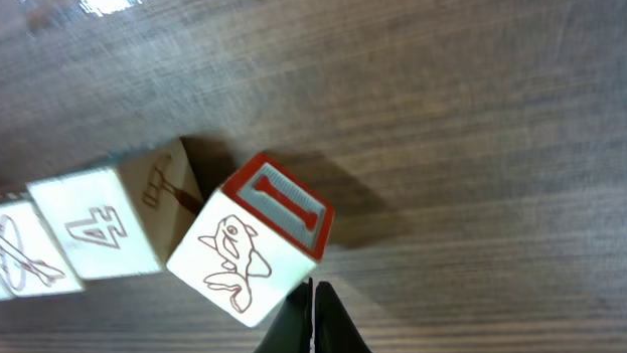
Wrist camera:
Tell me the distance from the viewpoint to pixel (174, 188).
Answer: 3.7 inches.
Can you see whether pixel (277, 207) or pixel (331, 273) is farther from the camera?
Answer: Pixel (331, 273).
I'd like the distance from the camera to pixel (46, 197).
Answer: 3.2 inches.
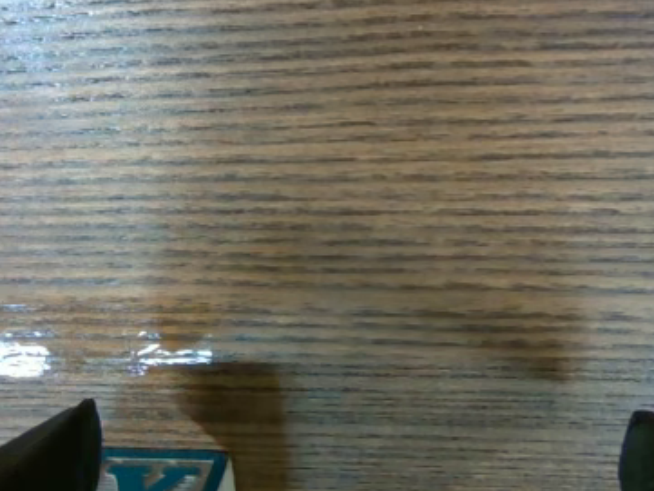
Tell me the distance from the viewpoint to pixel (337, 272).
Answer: 4.1 inches.
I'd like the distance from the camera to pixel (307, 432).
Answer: 4.6 inches.
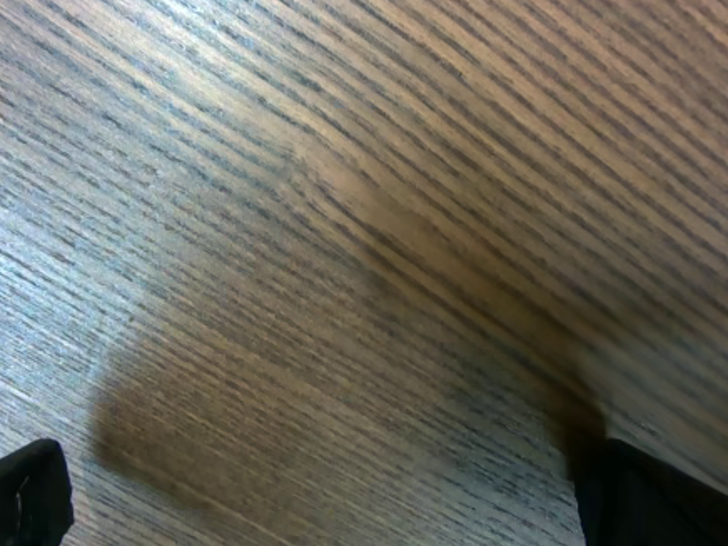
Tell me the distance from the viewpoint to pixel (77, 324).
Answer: 3.7 inches.
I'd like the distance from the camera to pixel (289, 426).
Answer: 3.9 inches.
